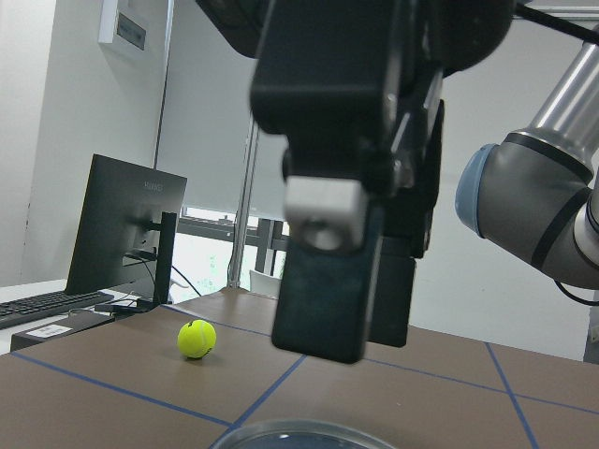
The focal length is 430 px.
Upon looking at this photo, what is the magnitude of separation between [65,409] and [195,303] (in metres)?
0.604

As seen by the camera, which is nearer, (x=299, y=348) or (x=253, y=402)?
(x=299, y=348)

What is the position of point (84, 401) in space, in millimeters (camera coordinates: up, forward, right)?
(-231, 571, -283)

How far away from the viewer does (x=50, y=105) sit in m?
2.077

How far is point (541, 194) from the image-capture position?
1.310 feet

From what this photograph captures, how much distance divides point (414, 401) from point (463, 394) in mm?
131

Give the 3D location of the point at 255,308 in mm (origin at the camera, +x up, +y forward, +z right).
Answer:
(-226, 1199, -123)

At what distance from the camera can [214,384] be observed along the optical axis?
680 millimetres

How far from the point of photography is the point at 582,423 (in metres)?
0.742

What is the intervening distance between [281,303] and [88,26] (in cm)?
259.8

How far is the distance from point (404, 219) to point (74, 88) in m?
2.430

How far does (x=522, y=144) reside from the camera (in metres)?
0.415

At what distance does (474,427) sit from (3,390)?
675 millimetres

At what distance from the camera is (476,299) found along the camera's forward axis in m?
2.290

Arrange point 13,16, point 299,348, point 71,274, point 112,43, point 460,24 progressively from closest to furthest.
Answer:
point 299,348, point 460,24, point 71,274, point 13,16, point 112,43

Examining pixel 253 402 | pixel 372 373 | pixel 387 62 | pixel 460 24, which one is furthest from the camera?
pixel 372 373

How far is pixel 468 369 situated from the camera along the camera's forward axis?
94.9 centimetres

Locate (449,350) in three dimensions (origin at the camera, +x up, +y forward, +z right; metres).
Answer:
(-0.308, 1.078, 0.373)

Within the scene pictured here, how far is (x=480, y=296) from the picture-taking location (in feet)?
7.501

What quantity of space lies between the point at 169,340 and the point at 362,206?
823 mm

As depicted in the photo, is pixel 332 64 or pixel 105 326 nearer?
pixel 332 64

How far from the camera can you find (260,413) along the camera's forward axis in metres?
0.610
